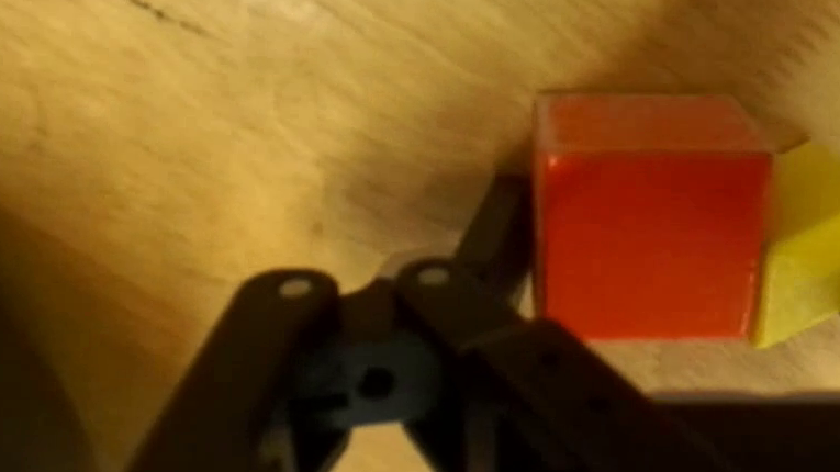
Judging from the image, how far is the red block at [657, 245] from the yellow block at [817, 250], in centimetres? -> That's roughly 2.8 cm.
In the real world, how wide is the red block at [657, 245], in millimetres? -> I'd say 37 mm.
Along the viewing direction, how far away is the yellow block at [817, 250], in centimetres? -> 13.7 cm.
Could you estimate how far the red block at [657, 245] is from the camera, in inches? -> 5.2 in, roughly.
